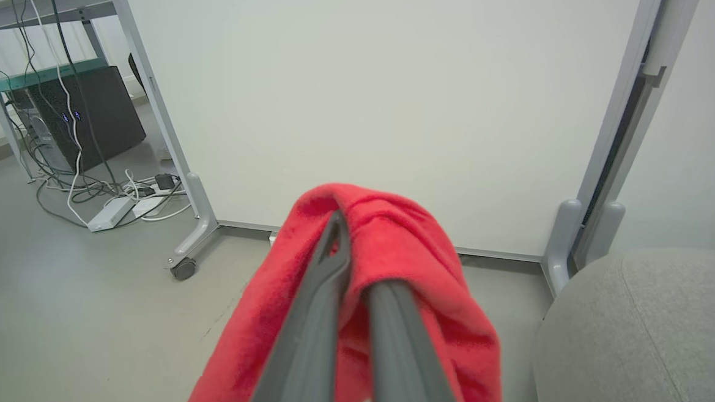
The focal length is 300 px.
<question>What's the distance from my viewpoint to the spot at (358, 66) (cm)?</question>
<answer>The camera is 58.6 cm from the spot at (358, 66).</answer>
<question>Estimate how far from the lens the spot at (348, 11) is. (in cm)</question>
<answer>Close to 53.9 cm.</answer>
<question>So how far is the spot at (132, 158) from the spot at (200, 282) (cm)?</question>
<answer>Roughly 131.8 cm in a straight line.</answer>
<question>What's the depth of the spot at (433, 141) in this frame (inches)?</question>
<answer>That's 24.7 in.</answer>
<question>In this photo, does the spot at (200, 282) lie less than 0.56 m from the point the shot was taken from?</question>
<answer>no</answer>
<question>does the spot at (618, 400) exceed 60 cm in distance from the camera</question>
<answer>no</answer>
